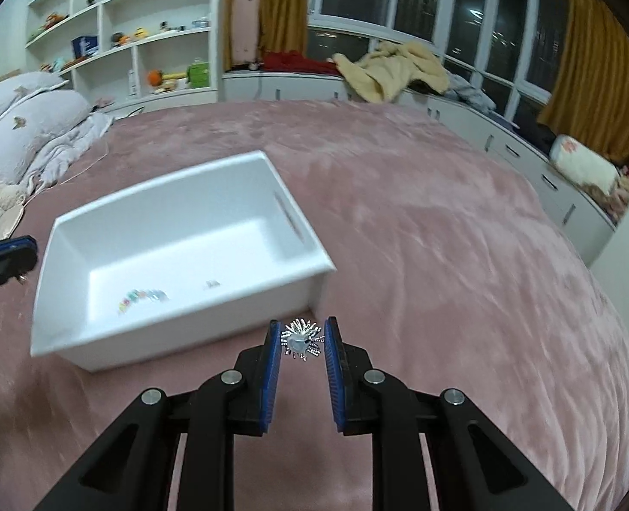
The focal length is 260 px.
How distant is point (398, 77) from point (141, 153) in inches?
62.48

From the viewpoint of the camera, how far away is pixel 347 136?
673 mm

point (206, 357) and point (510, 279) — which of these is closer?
point (206, 357)

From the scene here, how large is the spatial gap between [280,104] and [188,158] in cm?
52.4

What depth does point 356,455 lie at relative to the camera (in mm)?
185

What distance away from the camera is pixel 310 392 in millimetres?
224

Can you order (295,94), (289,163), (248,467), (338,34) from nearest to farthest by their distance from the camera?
(248,467)
(289,163)
(295,94)
(338,34)

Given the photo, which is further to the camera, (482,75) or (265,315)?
(482,75)

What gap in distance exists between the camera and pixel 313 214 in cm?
37.3

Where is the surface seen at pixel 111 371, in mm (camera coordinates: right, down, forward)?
(-223, 128, 205)

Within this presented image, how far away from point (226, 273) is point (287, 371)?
0.141 m

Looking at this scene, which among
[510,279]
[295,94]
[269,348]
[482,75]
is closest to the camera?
[269,348]

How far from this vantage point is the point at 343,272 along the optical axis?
31.7 centimetres

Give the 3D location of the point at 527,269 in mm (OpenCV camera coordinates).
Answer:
(386, 24, 359)

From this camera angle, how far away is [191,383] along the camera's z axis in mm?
216

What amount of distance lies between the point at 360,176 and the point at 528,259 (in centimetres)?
36.1

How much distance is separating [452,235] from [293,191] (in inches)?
10.37

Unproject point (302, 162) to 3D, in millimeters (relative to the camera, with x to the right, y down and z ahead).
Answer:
(-20, -166, 447)

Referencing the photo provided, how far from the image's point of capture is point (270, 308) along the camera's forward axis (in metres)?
0.250

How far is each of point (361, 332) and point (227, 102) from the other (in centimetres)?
104.2

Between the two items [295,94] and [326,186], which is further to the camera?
[295,94]

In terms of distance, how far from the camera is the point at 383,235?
0.358 m

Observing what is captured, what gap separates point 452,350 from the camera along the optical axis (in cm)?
26.0
